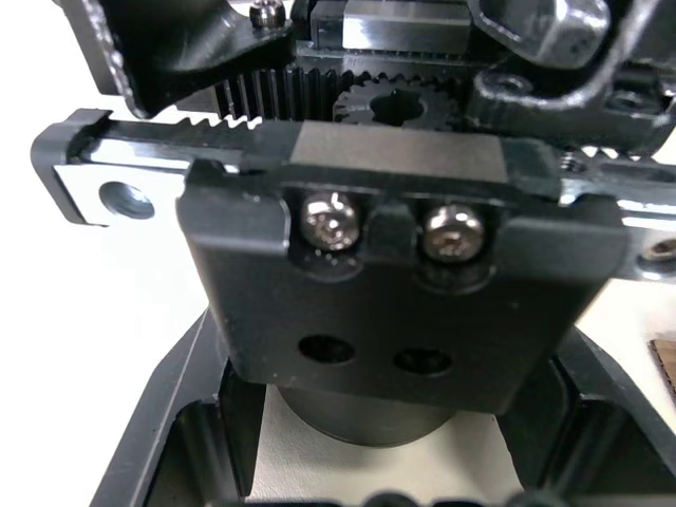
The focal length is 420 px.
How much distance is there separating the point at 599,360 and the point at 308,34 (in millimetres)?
65

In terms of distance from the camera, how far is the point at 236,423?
0.203ft

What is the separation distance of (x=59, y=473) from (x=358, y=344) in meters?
0.072

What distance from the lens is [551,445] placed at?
0.200ft

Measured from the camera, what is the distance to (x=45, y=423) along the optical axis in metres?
0.085

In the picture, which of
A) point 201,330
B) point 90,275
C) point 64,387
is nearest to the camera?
point 201,330

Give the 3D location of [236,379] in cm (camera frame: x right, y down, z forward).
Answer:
(-1.5, 1.9, 6.2)

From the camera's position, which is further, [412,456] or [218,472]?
[412,456]

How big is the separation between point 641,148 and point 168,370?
7.0 centimetres

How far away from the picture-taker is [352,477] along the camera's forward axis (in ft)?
0.262

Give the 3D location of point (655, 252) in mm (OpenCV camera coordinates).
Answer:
(37, 0, 48)

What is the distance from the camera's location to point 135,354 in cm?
9.5

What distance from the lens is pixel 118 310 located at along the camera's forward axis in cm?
10.3

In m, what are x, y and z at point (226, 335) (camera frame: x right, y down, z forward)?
(-0.013, 0.009, 0.048)

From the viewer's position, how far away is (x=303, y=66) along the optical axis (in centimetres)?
5.7

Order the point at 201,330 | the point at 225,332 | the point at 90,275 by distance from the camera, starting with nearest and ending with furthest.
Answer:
the point at 225,332 → the point at 201,330 → the point at 90,275

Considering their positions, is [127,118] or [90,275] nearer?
[127,118]

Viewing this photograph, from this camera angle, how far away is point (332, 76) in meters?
0.056

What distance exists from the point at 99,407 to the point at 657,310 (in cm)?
13.5

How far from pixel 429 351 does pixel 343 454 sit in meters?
0.046

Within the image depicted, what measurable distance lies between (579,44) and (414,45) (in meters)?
0.020

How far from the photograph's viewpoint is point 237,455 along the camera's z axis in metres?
0.062

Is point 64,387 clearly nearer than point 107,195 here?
No
